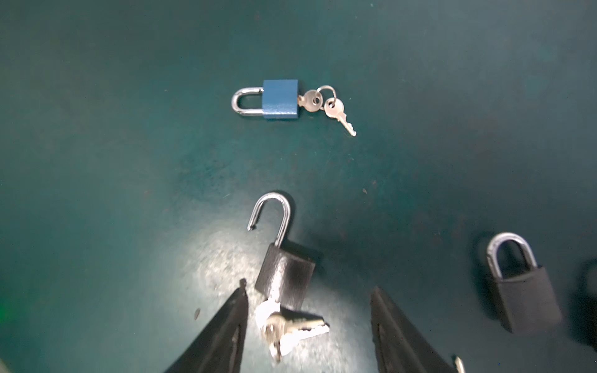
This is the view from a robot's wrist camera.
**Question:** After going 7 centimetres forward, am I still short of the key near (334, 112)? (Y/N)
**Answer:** Y.

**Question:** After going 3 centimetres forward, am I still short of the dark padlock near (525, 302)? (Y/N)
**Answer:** N.

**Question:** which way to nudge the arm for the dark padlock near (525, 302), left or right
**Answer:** Right.

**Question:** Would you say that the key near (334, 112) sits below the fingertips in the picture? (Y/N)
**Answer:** N.

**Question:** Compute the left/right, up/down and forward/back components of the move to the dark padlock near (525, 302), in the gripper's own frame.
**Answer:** 12.5 centimetres to the right, 2.6 centimetres down, 1.5 centimetres forward.

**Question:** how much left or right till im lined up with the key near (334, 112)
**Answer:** 2.0 centimetres to the right.

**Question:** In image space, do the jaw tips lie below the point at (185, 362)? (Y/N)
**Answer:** N.

